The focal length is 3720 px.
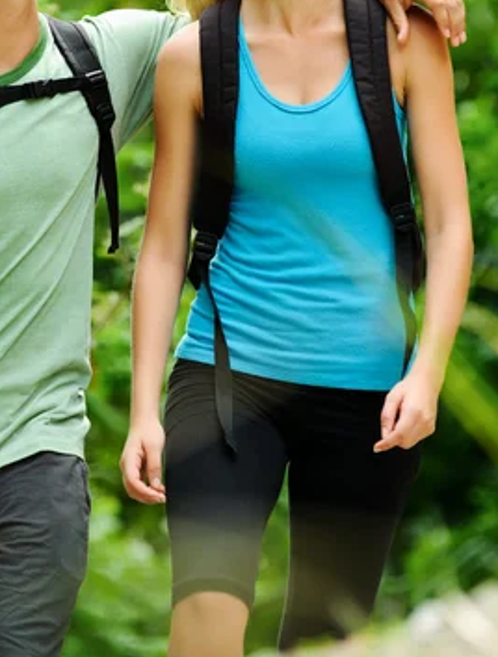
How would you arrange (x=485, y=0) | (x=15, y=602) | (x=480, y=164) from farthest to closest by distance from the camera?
(x=485, y=0)
(x=480, y=164)
(x=15, y=602)

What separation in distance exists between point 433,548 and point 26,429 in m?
12.0

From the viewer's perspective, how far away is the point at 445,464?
870 inches

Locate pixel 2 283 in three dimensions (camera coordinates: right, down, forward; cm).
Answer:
(-52, -10, 780)

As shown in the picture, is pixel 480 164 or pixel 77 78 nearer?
pixel 77 78

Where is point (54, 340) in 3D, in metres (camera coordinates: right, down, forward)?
(-0.41, 0.03, 7.88)

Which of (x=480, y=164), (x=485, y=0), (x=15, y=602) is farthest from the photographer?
(x=485, y=0)

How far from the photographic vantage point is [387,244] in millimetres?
7816

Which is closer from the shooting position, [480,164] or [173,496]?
[173,496]

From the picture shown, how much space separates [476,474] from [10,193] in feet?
47.4

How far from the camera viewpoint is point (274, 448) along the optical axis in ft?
25.7

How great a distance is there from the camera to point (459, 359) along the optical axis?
9443mm

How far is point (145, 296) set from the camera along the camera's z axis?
8.14 m

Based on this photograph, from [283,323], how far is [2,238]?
618 millimetres

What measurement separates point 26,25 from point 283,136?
0.79 meters

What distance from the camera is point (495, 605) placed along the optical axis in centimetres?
473

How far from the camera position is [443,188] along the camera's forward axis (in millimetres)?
7889

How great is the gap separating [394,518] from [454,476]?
14114mm

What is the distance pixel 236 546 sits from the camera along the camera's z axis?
7595 mm

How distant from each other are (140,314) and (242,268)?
0.40 meters

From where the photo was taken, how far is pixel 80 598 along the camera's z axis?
44.0ft

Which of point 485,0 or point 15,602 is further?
point 485,0

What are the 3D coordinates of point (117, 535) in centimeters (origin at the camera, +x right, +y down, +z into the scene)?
(-60, 96, 1716)
